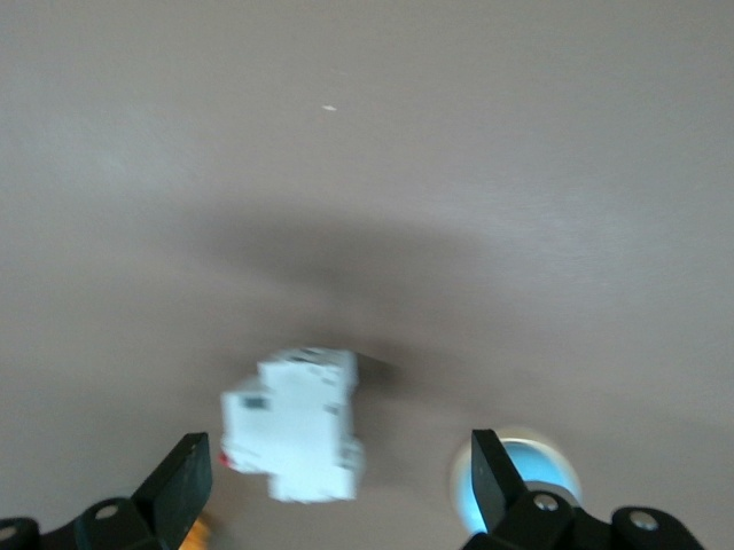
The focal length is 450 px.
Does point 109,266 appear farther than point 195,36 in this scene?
Yes

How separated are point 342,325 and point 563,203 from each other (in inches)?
5.59

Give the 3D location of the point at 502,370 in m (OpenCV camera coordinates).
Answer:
(0.076, 0.054, 0.253)

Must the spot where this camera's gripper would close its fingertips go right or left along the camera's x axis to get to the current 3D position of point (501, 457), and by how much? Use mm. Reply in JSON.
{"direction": "right", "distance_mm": 49}

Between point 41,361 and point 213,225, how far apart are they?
15.7 cm

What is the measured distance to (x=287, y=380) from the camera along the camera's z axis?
236mm

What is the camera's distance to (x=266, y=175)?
26.4cm

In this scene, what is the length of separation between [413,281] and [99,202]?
20.7 cm

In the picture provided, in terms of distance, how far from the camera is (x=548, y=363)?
248 mm

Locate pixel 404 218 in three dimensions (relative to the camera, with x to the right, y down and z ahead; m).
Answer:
(0.020, -0.033, 0.254)

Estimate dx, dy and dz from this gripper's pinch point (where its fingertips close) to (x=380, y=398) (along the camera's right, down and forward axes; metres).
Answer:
(0.017, 0.013, 0.102)

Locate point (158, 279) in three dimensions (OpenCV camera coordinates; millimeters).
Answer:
(-133, 1, 280)

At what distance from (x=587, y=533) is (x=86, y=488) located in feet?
1.07

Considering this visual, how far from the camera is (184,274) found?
0.28m

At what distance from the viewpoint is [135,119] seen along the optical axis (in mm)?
274

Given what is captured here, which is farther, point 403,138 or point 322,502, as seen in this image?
point 322,502

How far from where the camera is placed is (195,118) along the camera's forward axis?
26.8cm

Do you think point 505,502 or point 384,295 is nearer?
point 505,502

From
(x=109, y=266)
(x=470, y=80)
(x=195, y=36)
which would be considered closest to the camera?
(x=470, y=80)

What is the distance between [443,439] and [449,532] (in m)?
0.06

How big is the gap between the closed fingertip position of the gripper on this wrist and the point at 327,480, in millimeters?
90

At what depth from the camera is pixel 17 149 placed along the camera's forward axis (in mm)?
289

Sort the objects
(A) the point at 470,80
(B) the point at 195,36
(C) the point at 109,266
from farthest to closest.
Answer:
(C) the point at 109,266
(B) the point at 195,36
(A) the point at 470,80

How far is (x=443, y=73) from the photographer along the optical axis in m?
0.24

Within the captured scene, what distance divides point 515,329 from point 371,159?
126 mm

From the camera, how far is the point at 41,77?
28.2 centimetres

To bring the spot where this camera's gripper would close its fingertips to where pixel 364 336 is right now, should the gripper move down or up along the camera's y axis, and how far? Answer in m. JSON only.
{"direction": "up", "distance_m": 0.025}
